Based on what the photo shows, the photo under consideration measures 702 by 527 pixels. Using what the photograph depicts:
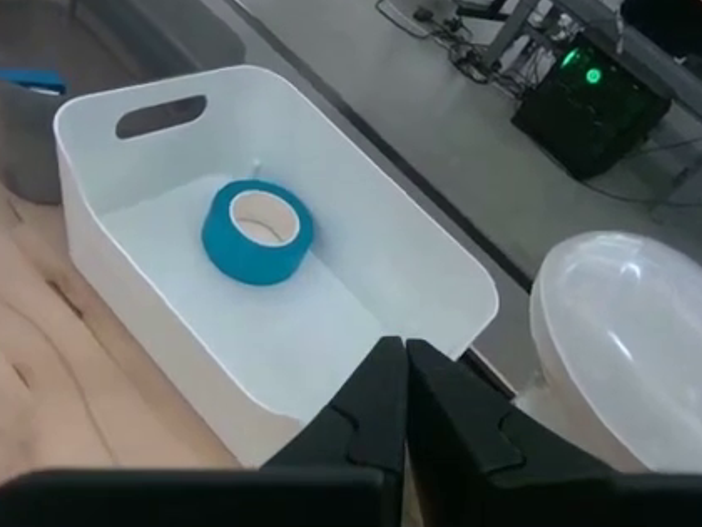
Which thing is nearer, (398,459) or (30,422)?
(398,459)

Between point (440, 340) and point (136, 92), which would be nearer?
point (136, 92)

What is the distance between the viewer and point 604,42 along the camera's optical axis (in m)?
2.348

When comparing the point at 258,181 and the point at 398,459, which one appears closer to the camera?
the point at 398,459

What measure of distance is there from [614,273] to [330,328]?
7.21 inches

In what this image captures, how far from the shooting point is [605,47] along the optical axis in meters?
2.338

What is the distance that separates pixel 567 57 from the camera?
2.444 metres

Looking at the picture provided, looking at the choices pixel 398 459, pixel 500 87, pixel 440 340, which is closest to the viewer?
pixel 398 459

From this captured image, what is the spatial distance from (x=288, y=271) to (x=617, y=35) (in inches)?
99.84

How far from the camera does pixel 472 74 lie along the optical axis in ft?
9.222

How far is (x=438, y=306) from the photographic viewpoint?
0.303 m

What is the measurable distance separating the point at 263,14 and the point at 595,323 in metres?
2.460

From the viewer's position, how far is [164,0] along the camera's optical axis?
0.352m

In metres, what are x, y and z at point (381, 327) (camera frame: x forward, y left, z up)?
(0.336, -0.019, -0.039)

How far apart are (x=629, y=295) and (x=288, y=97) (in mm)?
217

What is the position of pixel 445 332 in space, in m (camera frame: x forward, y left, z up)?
(0.295, -0.051, -0.037)

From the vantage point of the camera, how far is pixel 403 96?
7.791 ft

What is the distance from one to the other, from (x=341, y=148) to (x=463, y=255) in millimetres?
90

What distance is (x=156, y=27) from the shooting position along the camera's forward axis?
1.197 ft

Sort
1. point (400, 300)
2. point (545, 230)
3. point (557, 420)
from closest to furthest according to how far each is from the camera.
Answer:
point (557, 420) < point (400, 300) < point (545, 230)

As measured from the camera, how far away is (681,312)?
0.163m

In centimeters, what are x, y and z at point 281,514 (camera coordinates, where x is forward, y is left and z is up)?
(3.5, 0.4, -1.6)

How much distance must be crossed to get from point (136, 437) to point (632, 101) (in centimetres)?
254.5
